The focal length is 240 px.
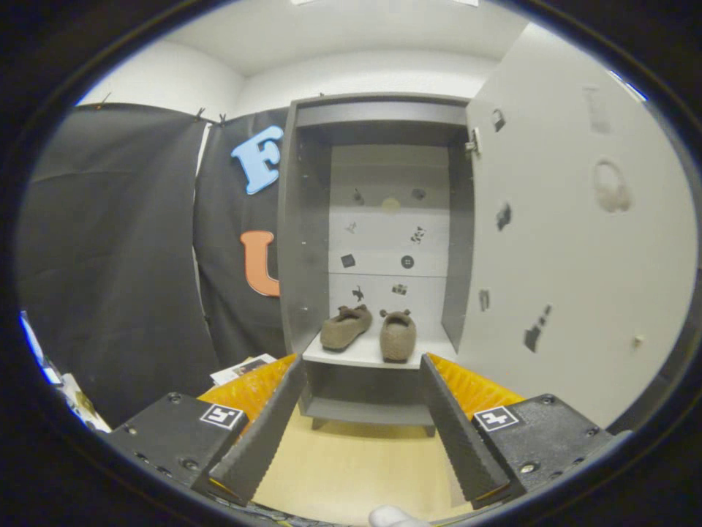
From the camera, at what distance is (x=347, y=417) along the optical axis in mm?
471

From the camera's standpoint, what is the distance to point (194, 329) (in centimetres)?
88.1

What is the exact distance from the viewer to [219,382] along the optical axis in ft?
1.90

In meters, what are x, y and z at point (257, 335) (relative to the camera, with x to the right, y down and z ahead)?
(-0.406, 0.354, 0.918)

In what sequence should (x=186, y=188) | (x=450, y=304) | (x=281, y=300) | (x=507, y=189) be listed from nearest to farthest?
(x=507, y=189) → (x=281, y=300) → (x=450, y=304) → (x=186, y=188)

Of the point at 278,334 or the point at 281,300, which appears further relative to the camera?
the point at 278,334

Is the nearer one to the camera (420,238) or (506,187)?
(506,187)

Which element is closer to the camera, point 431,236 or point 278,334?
point 431,236

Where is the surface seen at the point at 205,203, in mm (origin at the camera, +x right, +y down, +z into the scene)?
(-676, -322, 907)

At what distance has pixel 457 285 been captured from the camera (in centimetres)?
53.8

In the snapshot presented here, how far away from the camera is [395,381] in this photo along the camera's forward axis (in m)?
0.63

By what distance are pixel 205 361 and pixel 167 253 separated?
61.3 centimetres

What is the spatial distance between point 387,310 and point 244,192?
78.0cm

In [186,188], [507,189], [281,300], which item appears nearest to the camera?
[507,189]

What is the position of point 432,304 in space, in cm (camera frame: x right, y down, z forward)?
(24.6, 14.3, 67.4)

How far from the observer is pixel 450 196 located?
24.50 inches

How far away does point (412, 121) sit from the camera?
0.39m

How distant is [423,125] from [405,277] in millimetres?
477

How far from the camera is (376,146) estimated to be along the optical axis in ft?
2.16

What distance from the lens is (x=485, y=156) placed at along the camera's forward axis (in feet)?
1.02

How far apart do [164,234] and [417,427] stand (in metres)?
1.24

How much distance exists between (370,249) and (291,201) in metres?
0.32

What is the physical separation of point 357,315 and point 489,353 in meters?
0.35
